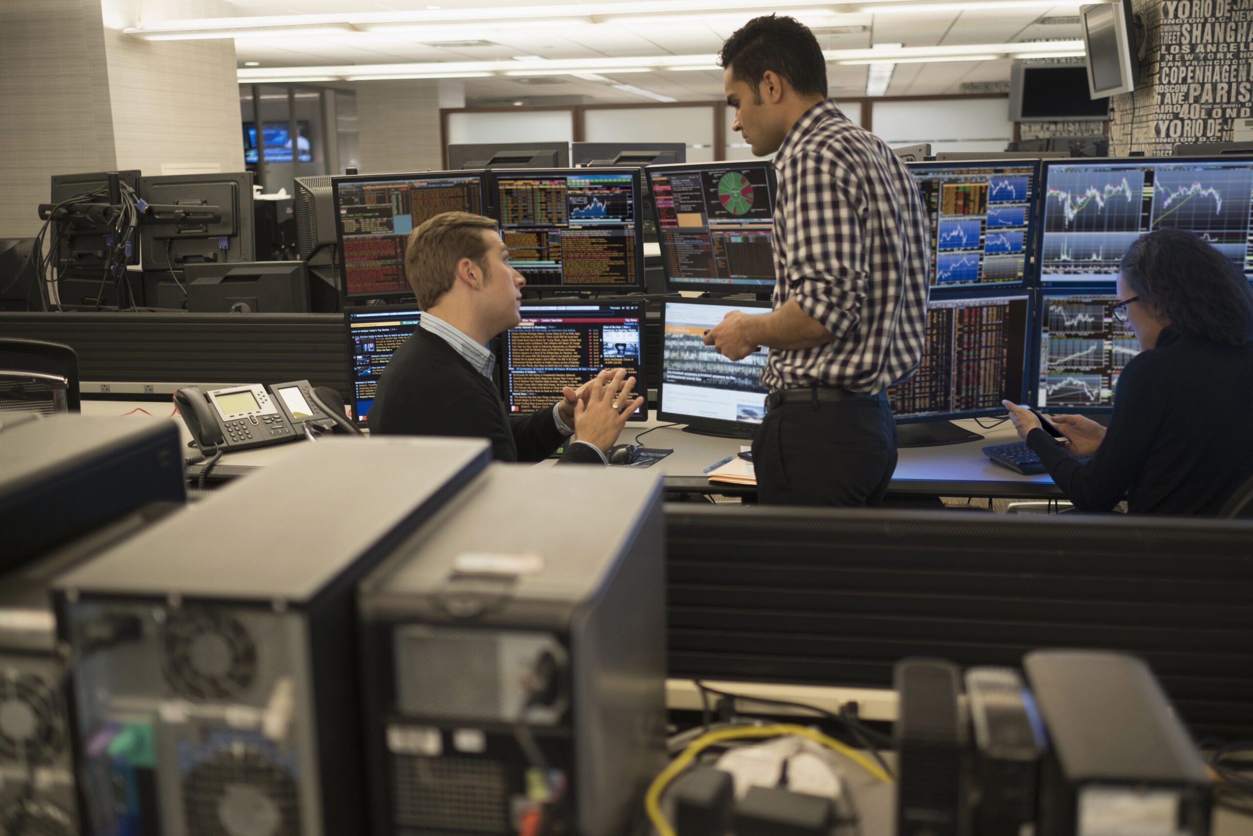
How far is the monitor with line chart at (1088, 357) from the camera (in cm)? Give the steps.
Edges: (1088, 293), (1088, 406)
Real size across the line of sight ≈ 29.6 cm
Size in the image = 406 - 293 = 113 px
Focal length ≈ 970 px
Distance from the camera = focal length × real size / size in the image = 970 × 29.6 / 113 = 254.1 cm
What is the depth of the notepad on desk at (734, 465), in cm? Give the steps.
Edges: (705, 471), (755, 471)
Real size across the line of sight ≈ 11.3 cm
Size in the image = 755 - 705 = 50 px
Distance from the camera = focal length × real size / size in the image = 970 × 11.3 / 50 = 219.2 cm
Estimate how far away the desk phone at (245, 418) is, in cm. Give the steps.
Edges: (185, 424), (321, 400)
Real size across the line of sight ≈ 35.1 cm
Size in the image = √((321 - 185)² + (424 - 400)²) = 138 px
Distance from the camera = focal length × real size / size in the image = 970 × 35.1 / 138 = 246.7 cm
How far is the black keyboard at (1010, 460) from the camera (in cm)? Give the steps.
Edges: (982, 448), (1046, 472)
Real size across the line of sight ≈ 16.2 cm
Size in the image = √((1046 - 982)² + (472 - 448)²) = 68 px
Distance from the camera = focal length × real size / size in the image = 970 × 16.2 / 68 = 231.1 cm
